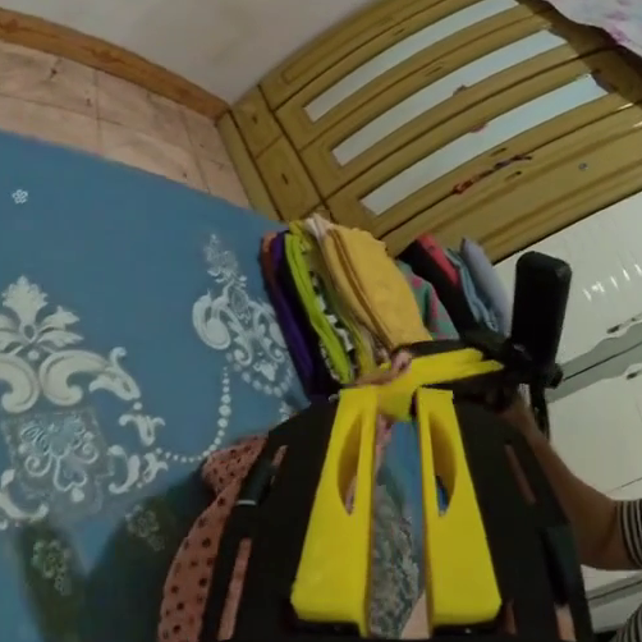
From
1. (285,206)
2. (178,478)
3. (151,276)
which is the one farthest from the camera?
(285,206)

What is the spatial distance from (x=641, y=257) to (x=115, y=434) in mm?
1955

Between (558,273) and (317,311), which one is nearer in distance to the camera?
(558,273)

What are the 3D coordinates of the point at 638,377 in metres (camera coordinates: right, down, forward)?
(1.447, 0.187, 1.201)

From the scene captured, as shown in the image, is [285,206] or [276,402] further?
[285,206]

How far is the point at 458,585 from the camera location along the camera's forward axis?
0.05 m

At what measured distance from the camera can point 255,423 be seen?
2.083ft

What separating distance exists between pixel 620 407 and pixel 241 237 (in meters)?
1.72

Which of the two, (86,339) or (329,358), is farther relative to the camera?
(329,358)

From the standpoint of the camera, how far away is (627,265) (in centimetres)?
126.0

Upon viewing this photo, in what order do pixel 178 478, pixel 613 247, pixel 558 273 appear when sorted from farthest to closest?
1. pixel 613 247
2. pixel 178 478
3. pixel 558 273

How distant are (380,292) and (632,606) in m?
2.62

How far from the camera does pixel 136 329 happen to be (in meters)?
0.55

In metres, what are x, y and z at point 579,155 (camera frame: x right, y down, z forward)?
(1.261, -0.952, 1.472)

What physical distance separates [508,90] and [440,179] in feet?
2.33

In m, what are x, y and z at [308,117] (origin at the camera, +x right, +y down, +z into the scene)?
(-0.134, -1.379, 2.294)

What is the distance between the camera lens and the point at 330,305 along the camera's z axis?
0.82 metres

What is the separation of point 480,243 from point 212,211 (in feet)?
4.44

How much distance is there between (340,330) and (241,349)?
8.61 inches

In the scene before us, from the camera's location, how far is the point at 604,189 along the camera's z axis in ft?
4.59

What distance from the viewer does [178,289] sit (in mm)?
667

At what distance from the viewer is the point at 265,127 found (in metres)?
2.45

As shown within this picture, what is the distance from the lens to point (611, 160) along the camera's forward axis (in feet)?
4.53
